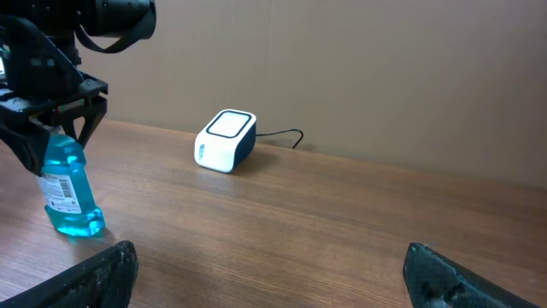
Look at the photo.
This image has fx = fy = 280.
Is the blue bottle at [70, 192] farther from the left or right edge of the photo? Answer: right
If objects are stored in an array ordered by image column, with index 0 at the left, which gets index 0: the blue bottle at [70, 192] or the white scanner at [227, 139]? Answer: the blue bottle
With view-space z negative in front of the camera, would the white scanner at [227, 139] or the blue bottle at [70, 192] have a z of greater magnitude? Answer the blue bottle at [70, 192] or the white scanner at [227, 139]. Answer: the white scanner
Which is safer from a crop that removes the bottom part of the photo, the blue bottle at [70, 192] or the white scanner at [227, 139]? Answer: the white scanner
With fake shallow focus locked on the nearest part of the scene, which of the white scanner at [227, 139] or the blue bottle at [70, 192] would look crisper? Answer: the blue bottle
